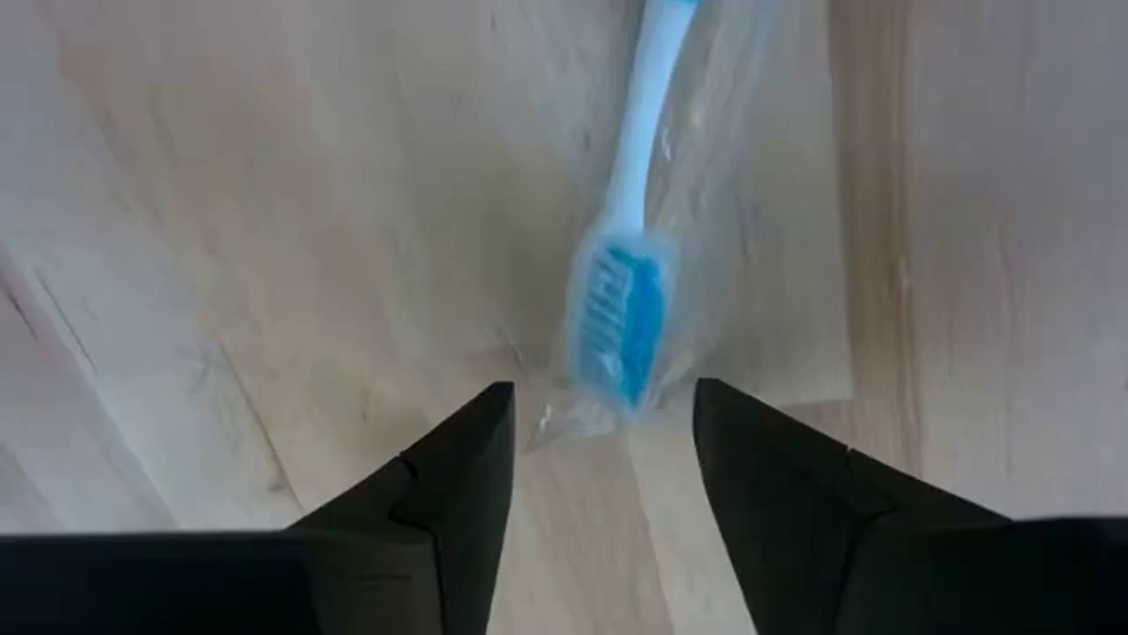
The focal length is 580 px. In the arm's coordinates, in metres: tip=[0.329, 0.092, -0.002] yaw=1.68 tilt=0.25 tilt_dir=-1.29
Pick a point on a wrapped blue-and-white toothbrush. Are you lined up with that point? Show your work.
Wrapped blue-and-white toothbrush: at (621, 309)
Where the gripper would land: (619, 401)
Offset right in the picture ≈ -0.001 m
Offset up in the picture ≈ 0.020 m
Picture right, in the arm's axes = (cos(yaw), sin(yaw)) = (cos(1.68), sin(1.68)) = (-0.109, 0.994)
Picture up, in the arm's axes = (-sin(yaw), cos(yaw)) = (-0.994, -0.109)
Move = offset right * picture right + offset up * picture up = -0.001 * (-0.109, 0.994) + 0.020 * (-0.994, -0.109) = (-0.020, -0.003) m
New position = tip + move = (0.329, 0.092) + (-0.020, -0.003) = (0.309, 0.089) m
Distance to move = sqrt((-0.020)^2 + (-0.003)^2) = 0.02022 m
Lined up (within 0.02 m)? 0.02022 >= 0.02, so no
